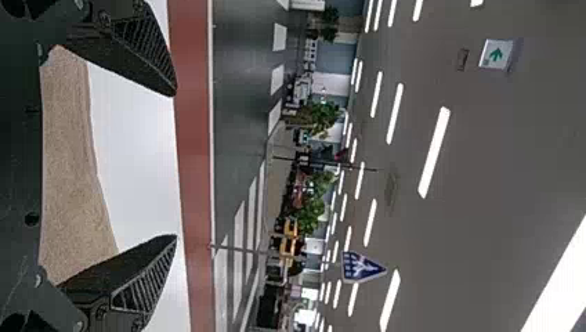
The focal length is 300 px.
(1) If you measured straight from the spot at x=531, y=210 to the spot at x=325, y=111 with a ruler, what would you get? In metres, please.
Solution: 7.56
(2) Need to know the nearer one: the spot at x=483, y=172 or the spot at x=531, y=210.
Solution: spot at x=531, y=210
(3) The spot at x=483, y=172 and the spot at x=543, y=307: distance? In metres, please.
Solution: 1.27
